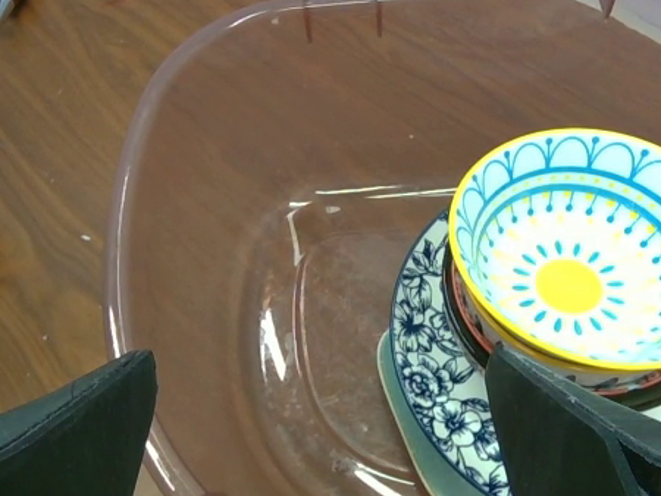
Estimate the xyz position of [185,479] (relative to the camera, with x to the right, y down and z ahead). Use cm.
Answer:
(-5.7, 9.1, 22.1)

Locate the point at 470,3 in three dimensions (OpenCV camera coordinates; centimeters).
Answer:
(8.0, -13.9, 34.0)

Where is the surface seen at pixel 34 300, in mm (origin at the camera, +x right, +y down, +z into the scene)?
(-234, 41, 449)

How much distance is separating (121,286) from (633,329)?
0.234 metres

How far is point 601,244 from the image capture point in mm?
284

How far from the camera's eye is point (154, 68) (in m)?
0.559

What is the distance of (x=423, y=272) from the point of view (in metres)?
0.348

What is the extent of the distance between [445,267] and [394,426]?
14.4 centimetres

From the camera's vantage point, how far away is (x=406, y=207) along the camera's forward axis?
456 mm

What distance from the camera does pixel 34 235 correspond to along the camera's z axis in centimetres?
47.9

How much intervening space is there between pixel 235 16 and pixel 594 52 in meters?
0.223

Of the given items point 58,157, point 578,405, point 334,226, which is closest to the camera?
point 578,405

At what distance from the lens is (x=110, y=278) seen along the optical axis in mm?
269

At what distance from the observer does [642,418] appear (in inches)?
3.73

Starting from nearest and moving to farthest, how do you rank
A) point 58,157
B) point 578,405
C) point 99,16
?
point 578,405, point 58,157, point 99,16

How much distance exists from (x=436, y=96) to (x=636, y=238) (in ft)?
0.580

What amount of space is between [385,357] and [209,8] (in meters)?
0.414

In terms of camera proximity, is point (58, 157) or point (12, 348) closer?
point (12, 348)

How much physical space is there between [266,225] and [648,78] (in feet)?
0.945

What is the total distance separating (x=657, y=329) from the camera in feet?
0.818

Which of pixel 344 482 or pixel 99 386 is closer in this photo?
pixel 99 386

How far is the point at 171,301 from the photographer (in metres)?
0.437

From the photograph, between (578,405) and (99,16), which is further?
(99,16)
